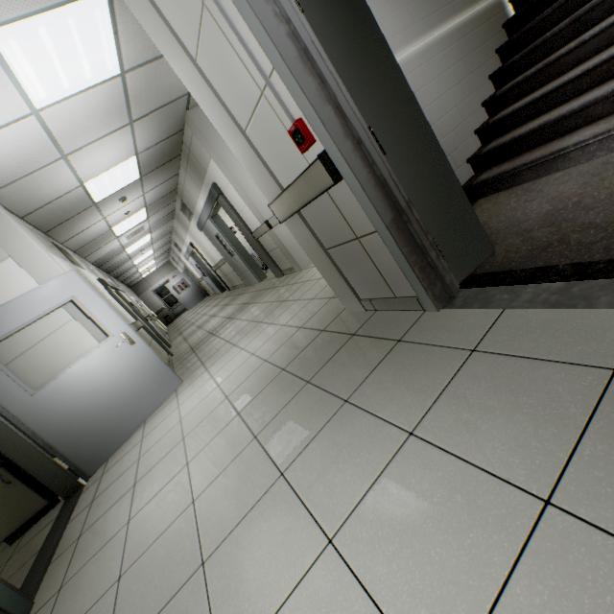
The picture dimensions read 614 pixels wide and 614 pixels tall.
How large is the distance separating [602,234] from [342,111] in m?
1.44

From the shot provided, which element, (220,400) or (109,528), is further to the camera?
(220,400)

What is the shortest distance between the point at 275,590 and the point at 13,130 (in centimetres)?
452

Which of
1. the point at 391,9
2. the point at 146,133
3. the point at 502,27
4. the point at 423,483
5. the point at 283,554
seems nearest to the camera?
the point at 423,483

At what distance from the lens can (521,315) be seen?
1433 millimetres

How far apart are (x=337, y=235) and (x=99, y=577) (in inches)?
101

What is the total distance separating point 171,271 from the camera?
21.0 m

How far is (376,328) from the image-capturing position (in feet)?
7.21

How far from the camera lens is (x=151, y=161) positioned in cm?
584

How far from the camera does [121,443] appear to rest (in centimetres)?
371

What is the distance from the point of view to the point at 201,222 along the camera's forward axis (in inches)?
330

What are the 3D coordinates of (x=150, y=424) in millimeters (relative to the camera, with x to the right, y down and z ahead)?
(-1942, 1455, 3801)

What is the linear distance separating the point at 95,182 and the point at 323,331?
496 cm

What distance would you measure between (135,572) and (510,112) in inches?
177

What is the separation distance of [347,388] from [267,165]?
1628mm

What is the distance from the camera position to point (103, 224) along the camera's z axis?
699cm

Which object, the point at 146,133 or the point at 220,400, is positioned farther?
the point at 146,133

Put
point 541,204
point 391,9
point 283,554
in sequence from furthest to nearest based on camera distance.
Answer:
point 391,9, point 541,204, point 283,554

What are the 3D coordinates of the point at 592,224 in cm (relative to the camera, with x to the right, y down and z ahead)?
(153, -45, 165)

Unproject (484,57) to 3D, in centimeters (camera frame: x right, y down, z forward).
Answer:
(191, -270, 331)

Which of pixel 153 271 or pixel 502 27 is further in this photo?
pixel 153 271

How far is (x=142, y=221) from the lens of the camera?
8.80m

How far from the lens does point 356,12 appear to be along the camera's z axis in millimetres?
1602
